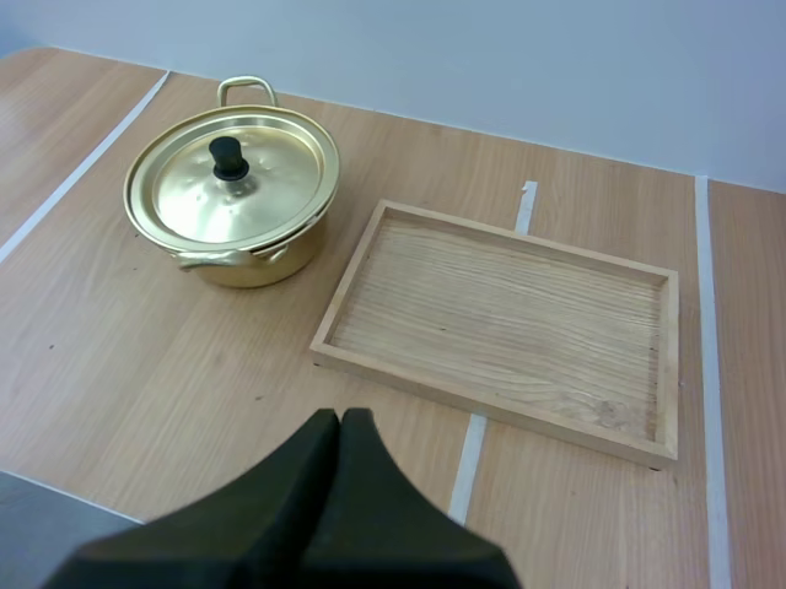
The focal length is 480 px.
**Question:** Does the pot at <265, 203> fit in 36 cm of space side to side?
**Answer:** yes

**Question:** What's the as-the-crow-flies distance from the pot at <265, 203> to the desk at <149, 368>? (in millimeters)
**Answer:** 160

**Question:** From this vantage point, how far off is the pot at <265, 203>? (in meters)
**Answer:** 0.364

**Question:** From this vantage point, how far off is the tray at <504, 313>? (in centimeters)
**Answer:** 38.8

